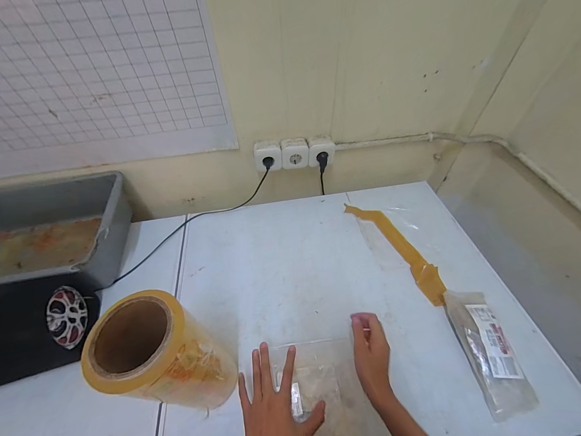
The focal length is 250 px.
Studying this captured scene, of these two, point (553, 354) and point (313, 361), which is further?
point (553, 354)

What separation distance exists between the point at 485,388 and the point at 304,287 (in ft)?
1.320

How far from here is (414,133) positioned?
0.830m

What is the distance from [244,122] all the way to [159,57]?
23.7 centimetres

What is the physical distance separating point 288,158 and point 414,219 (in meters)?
0.423

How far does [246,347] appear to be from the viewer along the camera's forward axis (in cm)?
55.0

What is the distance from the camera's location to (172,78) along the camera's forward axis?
590 mm

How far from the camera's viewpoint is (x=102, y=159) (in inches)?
27.74

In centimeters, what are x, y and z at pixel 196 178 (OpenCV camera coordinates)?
(-31.4, -13.0, 83.5)

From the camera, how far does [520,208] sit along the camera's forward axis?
2.706ft

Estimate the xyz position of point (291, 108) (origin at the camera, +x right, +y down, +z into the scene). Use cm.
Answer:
(0.2, -30.7, 70.1)

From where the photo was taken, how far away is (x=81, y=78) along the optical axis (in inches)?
21.96

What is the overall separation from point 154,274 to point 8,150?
19.25 inches

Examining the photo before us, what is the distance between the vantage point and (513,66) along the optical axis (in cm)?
62.9

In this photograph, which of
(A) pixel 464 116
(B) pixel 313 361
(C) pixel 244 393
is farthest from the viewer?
(A) pixel 464 116

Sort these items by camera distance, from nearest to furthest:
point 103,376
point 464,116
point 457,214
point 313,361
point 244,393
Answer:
point 103,376 → point 244,393 → point 313,361 → point 464,116 → point 457,214

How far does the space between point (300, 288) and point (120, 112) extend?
62.7 centimetres

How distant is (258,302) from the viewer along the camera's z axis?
61.4cm

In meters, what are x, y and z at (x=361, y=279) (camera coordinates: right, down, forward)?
(0.181, 0.158, 0.640)

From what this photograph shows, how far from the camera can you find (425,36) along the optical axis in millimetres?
645

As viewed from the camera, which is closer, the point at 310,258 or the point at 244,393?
the point at 244,393

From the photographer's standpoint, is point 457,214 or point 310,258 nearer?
point 310,258

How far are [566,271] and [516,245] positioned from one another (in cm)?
17.4
